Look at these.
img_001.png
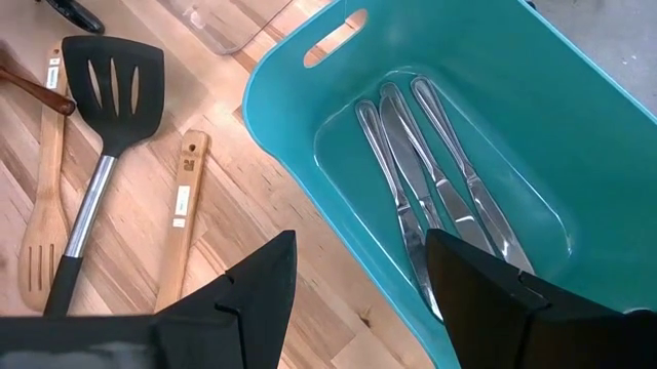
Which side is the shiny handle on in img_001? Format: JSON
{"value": "left"}
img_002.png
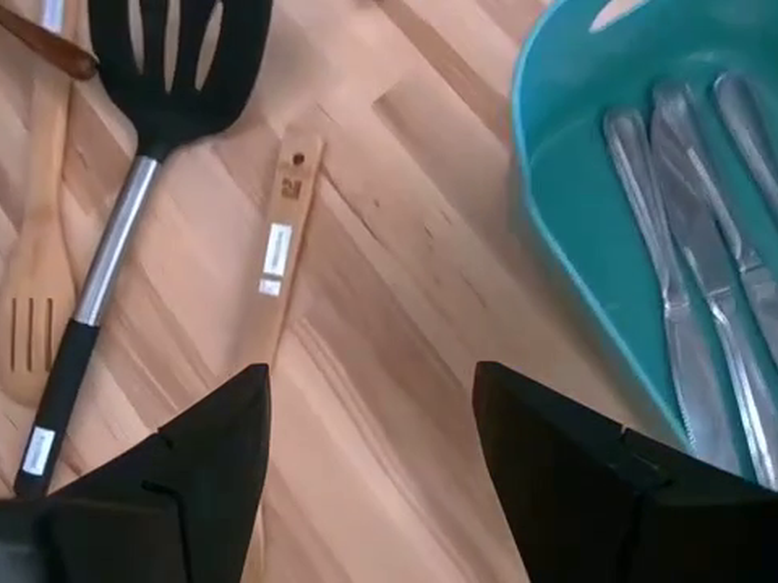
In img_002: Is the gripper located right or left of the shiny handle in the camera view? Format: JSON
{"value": "left"}
